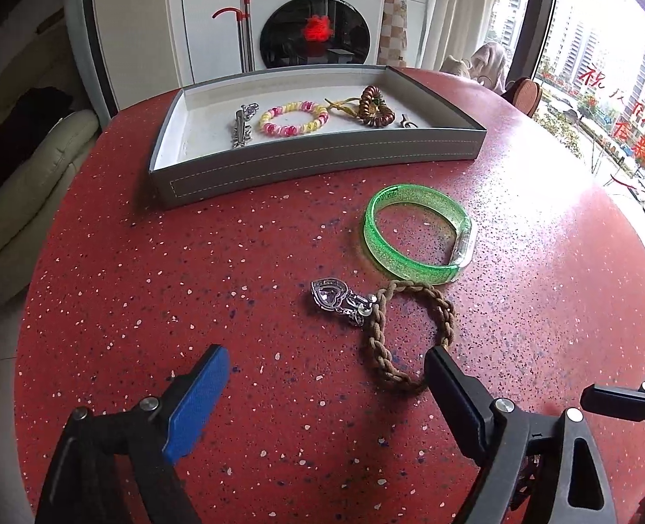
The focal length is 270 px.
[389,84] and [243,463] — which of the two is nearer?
[243,463]

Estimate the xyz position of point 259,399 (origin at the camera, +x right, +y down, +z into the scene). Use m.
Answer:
(-0.029, 0.063, 0.112)

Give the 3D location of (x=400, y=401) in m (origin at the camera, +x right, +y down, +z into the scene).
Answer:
(0.037, 0.065, 0.113)

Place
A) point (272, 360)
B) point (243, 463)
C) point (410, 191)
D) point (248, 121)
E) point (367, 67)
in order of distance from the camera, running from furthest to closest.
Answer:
point (367, 67) > point (248, 121) > point (410, 191) > point (272, 360) > point (243, 463)

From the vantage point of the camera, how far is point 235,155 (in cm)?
16.6

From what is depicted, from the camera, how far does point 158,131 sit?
26.8cm

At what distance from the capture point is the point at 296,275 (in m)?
0.151

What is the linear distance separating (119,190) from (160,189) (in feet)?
0.302

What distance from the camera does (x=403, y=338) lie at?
13.1 centimetres

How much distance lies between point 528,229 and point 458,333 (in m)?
0.132

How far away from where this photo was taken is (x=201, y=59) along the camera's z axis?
0.873m

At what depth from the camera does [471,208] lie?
0.631ft

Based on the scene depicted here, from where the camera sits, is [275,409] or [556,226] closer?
[275,409]

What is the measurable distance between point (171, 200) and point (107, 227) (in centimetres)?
7.1

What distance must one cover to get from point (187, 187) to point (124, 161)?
0.155 metres

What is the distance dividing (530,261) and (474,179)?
0.306 feet

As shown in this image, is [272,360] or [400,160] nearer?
[272,360]

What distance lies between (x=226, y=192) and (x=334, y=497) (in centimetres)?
19.8

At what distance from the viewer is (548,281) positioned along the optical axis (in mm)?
154

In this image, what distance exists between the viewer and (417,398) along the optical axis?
0.371ft

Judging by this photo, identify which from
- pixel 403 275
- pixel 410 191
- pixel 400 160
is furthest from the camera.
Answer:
pixel 400 160

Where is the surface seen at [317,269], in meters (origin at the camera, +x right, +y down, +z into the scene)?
(-0.003, 0.004, 0.154)

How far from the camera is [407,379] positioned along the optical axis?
0.379ft
